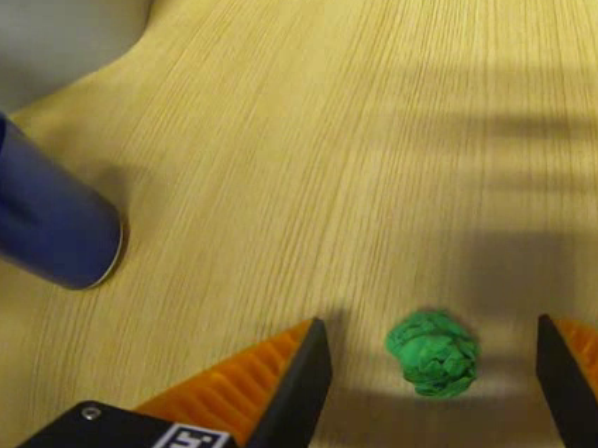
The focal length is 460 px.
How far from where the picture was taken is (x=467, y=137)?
0.218 metres

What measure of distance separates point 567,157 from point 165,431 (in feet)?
0.707

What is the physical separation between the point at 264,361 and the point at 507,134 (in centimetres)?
17.2

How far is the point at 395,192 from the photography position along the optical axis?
219mm

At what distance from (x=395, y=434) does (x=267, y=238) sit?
12.2cm

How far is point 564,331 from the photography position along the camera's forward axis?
12.5 centimetres

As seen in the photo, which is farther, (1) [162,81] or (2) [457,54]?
(1) [162,81]

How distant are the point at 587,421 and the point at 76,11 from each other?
397 mm

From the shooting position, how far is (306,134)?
0.249 m

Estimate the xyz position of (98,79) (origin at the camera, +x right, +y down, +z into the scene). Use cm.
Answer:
(-17.3, -12.2, 33.5)

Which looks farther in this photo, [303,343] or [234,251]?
[234,251]

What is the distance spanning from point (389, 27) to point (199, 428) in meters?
0.273

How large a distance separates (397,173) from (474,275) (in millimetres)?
70

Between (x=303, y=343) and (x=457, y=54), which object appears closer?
(x=303, y=343)

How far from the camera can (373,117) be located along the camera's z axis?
0.788ft

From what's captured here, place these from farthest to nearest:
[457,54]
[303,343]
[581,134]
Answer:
[457,54] > [581,134] > [303,343]

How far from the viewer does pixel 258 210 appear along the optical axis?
238mm

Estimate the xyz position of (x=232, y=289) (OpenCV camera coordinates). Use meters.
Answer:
(-0.034, 0.038, 0.225)

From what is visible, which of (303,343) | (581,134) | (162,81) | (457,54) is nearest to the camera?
(303,343)

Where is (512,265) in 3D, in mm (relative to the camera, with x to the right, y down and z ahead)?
(93, 24, 186)

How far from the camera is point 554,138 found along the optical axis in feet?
0.662

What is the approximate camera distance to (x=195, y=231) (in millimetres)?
246

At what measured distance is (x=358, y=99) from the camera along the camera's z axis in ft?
0.814
